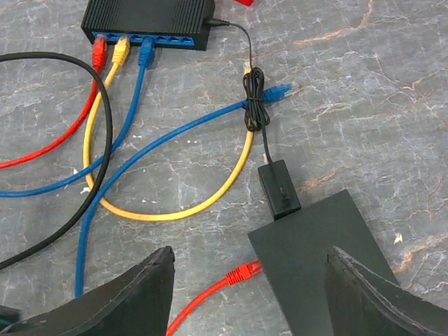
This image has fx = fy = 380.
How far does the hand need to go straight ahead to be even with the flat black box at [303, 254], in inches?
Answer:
approximately 4 inches
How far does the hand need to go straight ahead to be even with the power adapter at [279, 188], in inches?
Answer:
approximately 6 inches
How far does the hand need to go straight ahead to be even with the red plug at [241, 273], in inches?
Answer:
approximately 4 inches
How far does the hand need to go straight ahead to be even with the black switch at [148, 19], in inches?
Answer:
approximately 14 inches
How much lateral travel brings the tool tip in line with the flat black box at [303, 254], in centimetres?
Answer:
right by 5 centimetres
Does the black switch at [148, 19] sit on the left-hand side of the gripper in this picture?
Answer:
yes
